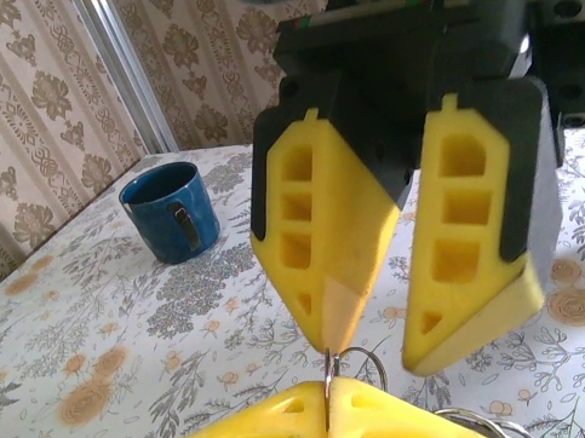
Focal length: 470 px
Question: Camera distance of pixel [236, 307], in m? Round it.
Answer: 0.45 metres

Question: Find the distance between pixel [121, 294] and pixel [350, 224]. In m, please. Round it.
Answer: 0.44 metres

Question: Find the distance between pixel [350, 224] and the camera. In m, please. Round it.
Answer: 0.14 metres

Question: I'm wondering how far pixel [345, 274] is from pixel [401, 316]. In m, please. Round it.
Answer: 0.27 metres

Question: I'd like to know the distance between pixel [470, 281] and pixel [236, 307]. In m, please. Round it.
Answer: 0.37 metres

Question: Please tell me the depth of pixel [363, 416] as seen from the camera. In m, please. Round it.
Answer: 0.07 metres

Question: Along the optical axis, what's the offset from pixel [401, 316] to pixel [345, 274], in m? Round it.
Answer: -0.25 metres

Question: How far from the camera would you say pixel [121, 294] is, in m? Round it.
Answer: 0.52 metres

